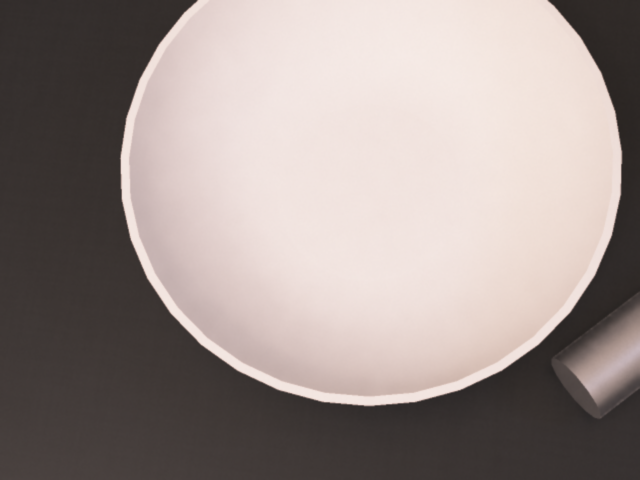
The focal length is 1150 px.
In this image, the depth of the bowl at pixel 371,187 is roughly 448 millimetres.
In this image, the depth of the point at 201,225 is roughly 435 millimetres.
In this image, the depth of the point at 377,151 is roughly 452 millimetres.
In this image, the depth of the point at 155,84 is roughly 426 millimetres.
